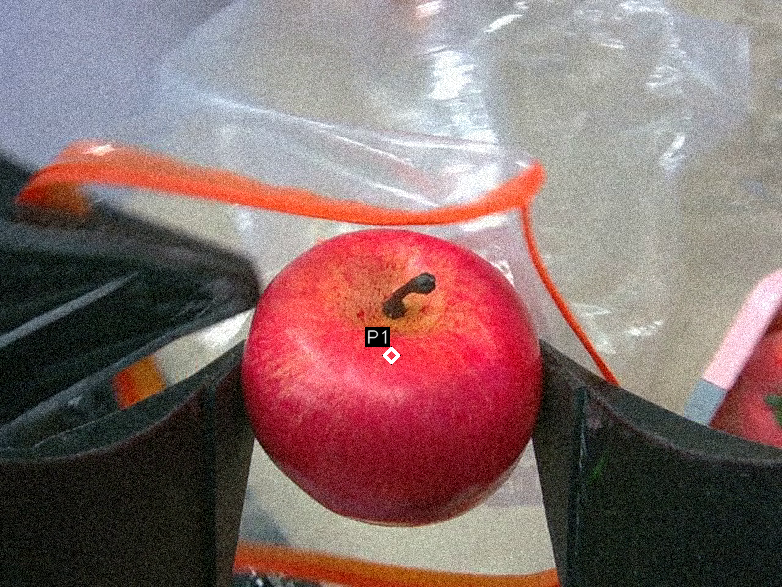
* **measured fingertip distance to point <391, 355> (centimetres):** 5
